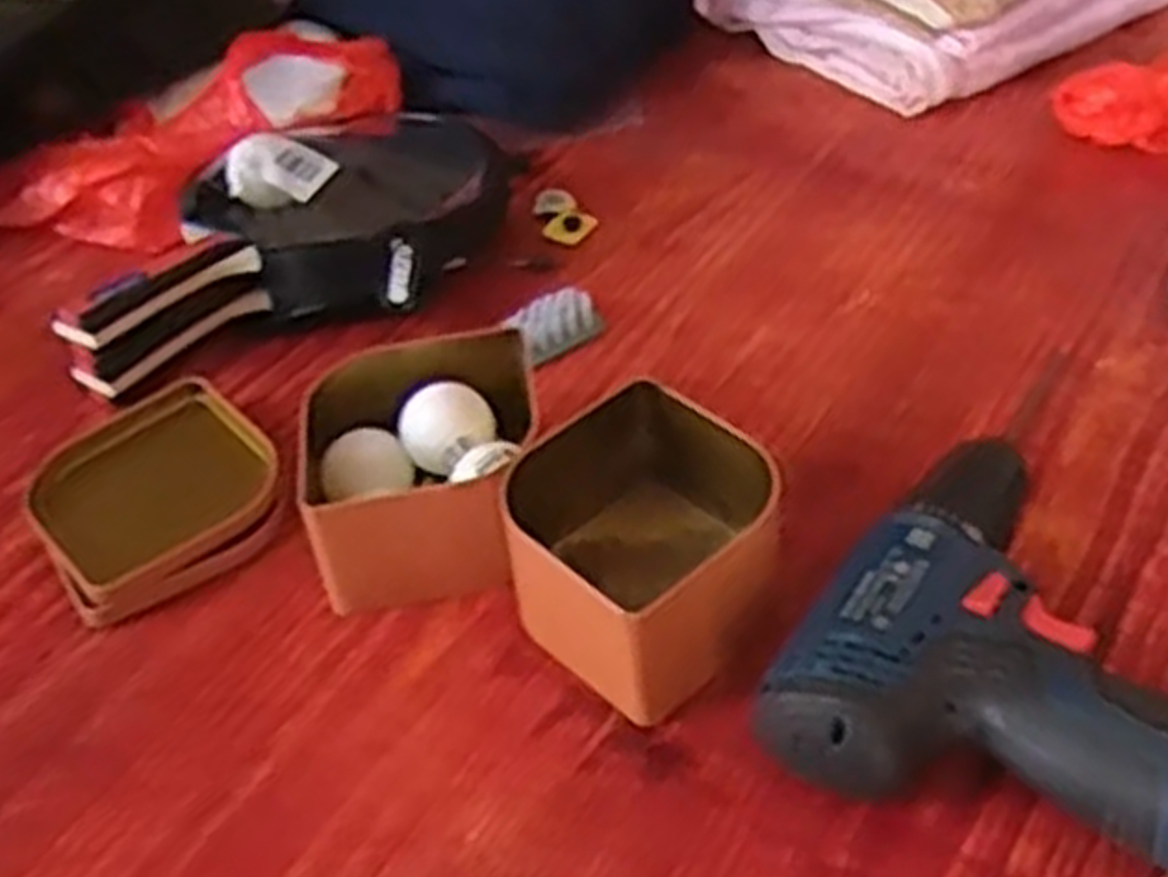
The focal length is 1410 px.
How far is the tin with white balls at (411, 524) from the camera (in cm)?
59.8
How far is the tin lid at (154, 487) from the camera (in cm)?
63.2
